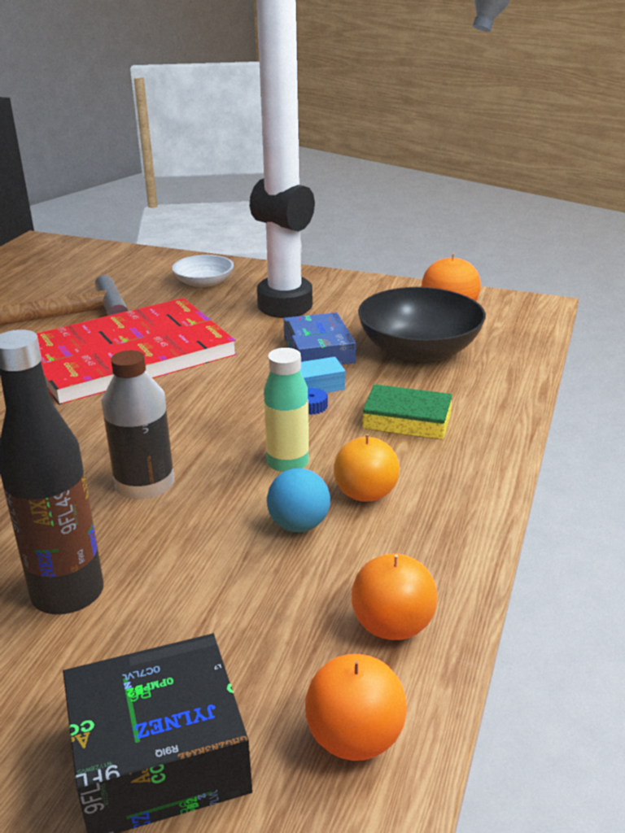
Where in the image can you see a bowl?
(421,322)

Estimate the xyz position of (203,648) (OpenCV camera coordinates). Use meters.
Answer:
(-0.074, 0.159, 0.598)

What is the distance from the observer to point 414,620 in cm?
64.4

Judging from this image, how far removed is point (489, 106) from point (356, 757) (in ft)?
13.108

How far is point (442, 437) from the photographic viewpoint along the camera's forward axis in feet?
2.991

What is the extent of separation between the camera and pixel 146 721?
54.7 centimetres

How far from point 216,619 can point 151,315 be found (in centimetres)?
54.8

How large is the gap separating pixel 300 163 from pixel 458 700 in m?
4.306

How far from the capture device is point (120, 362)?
77.8 cm

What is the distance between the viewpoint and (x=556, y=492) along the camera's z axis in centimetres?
212.5

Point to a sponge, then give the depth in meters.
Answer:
(407, 412), 0.914 meters

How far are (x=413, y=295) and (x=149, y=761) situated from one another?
74.6cm

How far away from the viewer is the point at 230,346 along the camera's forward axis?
1.076m

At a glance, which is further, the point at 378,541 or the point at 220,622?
the point at 378,541

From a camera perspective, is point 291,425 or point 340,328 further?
point 340,328

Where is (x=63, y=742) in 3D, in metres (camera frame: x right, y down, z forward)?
(-0.170, 0.223, 0.597)

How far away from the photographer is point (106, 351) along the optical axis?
1.051 metres

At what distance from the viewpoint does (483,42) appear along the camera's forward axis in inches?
157.06

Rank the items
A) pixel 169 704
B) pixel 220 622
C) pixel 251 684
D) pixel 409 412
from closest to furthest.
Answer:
pixel 169 704 < pixel 251 684 < pixel 220 622 < pixel 409 412
